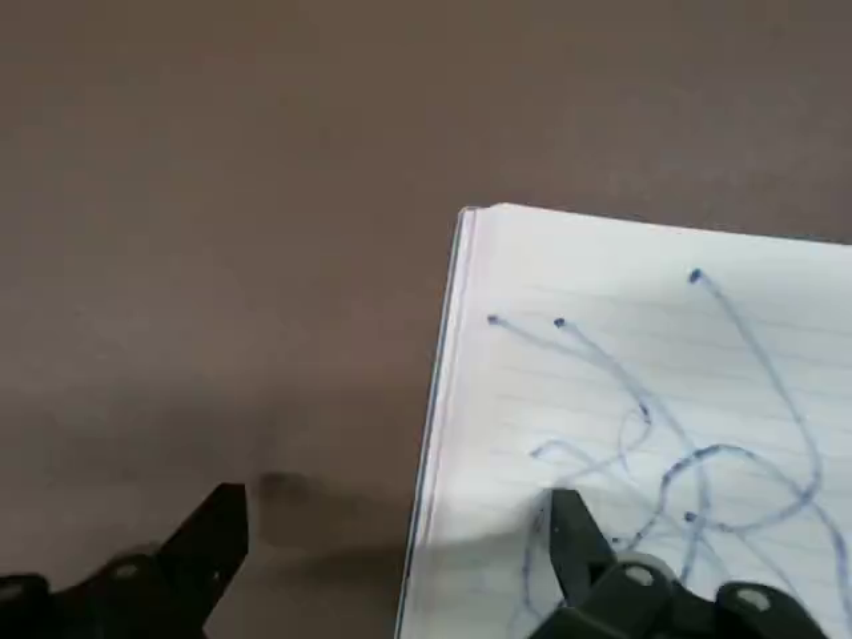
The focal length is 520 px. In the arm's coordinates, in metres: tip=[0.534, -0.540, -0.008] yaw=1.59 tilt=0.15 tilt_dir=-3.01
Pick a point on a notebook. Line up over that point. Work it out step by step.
Notebook: at (652, 369)
Going straight down, the gripper lands at: (401, 494)
Offset right in the image: about 0.071 m
Offset up in the image: about 0.039 m
Image right, in the arm's axes = (cos(yaw), sin(yaw)) = (cos(1.59), sin(1.59)) = (-0.019, 1.000)
Image up, in the arm's axes = (-sin(yaw), cos(yaw)) = (-1.000, -0.019)
Move = offset right * image right + offset up * image up = 0.071 * (-0.019, 1.000) + 0.039 * (-1.000, -0.019) = (-0.040, 0.070) m
Target = tip + move = (0.534, -0.540) + (-0.040, 0.070) = (0.494, -0.470) m
Length of the move = sqrt((-0.040)^2 + 0.070^2) = 0.081 m
Already lined up (within 0.02 m)? 0.081 >= 0.02, so no
